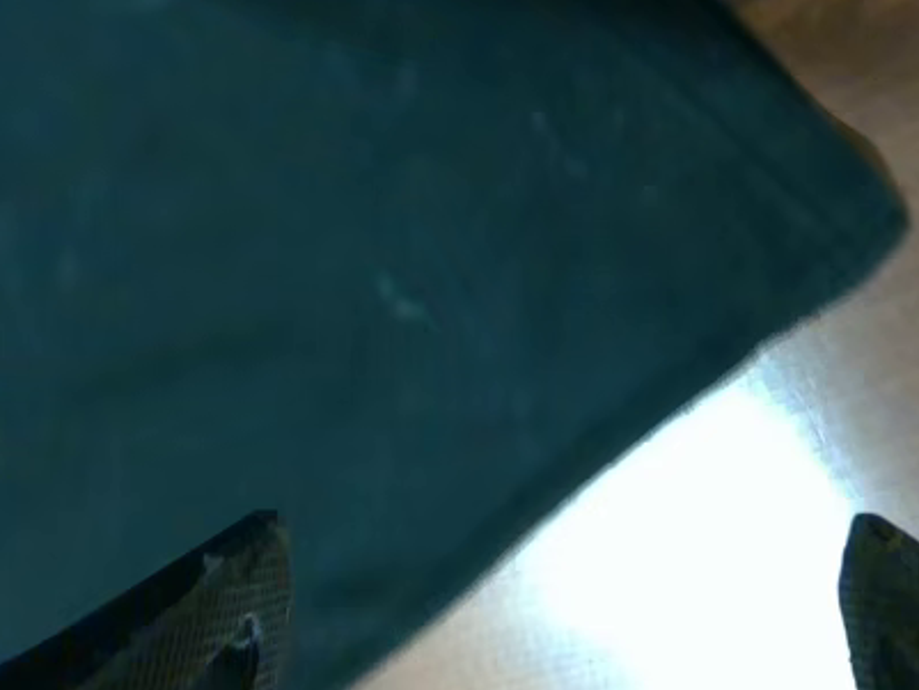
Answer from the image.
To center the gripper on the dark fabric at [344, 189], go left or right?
Left.

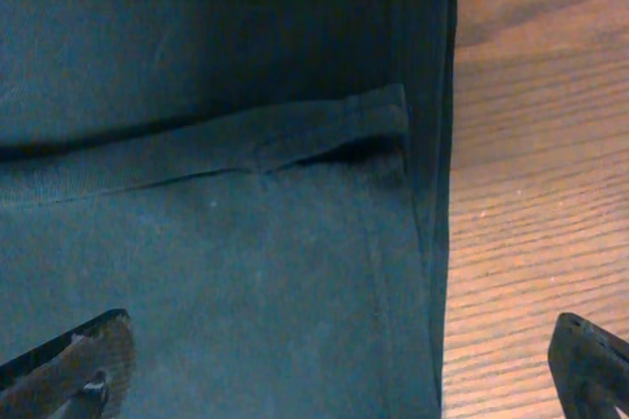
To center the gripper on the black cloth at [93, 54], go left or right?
Left.

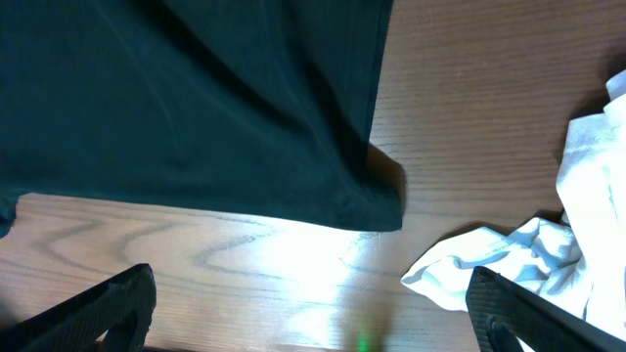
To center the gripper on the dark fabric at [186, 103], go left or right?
Left.

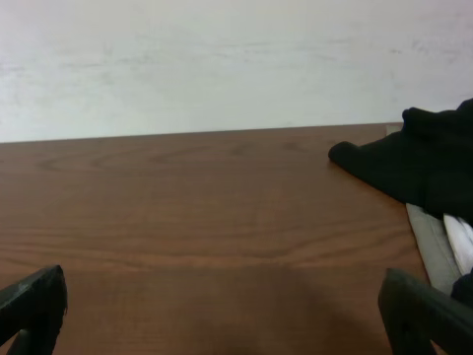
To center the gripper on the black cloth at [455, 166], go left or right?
Right.

